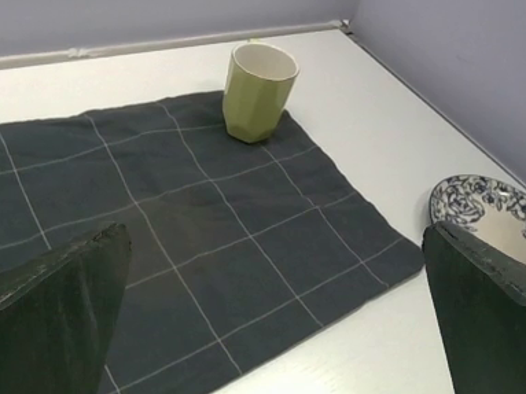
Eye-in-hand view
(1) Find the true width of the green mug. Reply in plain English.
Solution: I'd put it at 7.7 cm.
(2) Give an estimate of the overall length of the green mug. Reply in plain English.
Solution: About 12.6 cm, I think.
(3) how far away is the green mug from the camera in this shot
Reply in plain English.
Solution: Depth: 63.4 cm.
